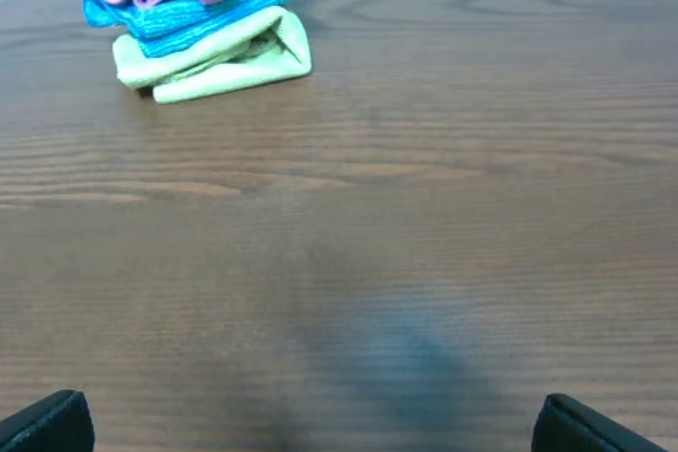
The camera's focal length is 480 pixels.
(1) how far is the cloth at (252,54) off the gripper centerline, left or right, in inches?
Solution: 2 in left
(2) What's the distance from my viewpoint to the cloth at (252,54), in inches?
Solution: 15 in
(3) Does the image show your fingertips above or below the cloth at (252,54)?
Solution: below
